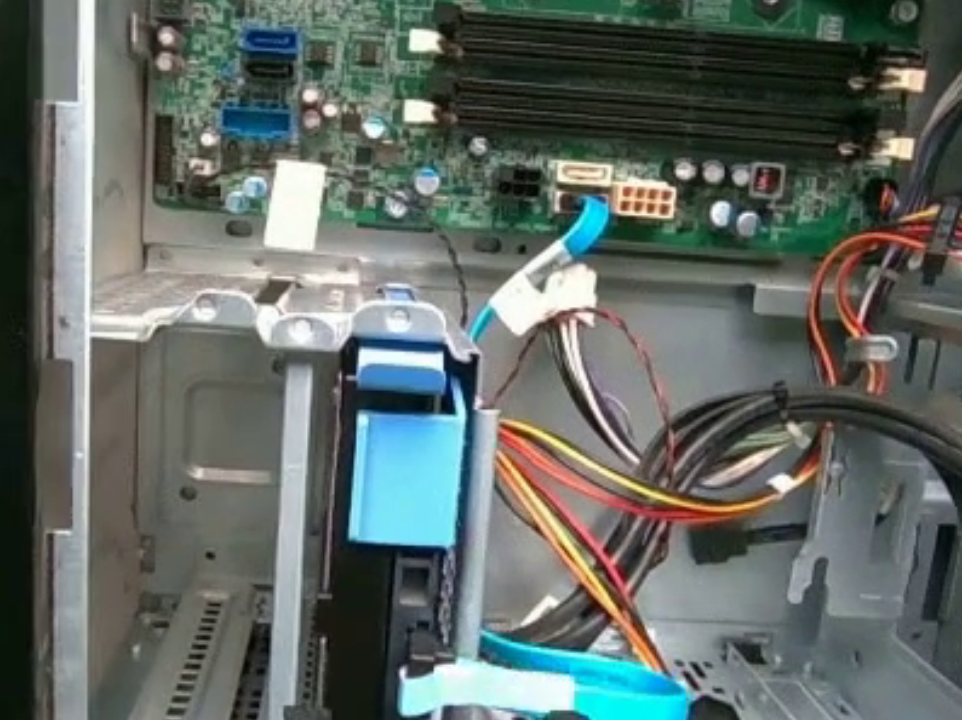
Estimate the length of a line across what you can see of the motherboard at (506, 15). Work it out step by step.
Physical size: about 24.5 cm
Opposite edges: (152, 6), (917, 27)
Apparent size = sqrt((917 - 152)^2 + (27 - 6)^2) = 765 px
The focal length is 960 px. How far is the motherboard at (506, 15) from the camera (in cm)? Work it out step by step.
Depth = focal length * physical size / apparent size = 960 * 24.5 / 765 = 30.7 cm
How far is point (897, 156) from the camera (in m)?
0.30
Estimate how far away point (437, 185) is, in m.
0.31
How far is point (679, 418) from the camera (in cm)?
30.2
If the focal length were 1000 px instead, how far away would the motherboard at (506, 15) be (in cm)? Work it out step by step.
Depth = focal length * physical size / apparent size = 1000 * 24.5 / 765 = 32.0 cm
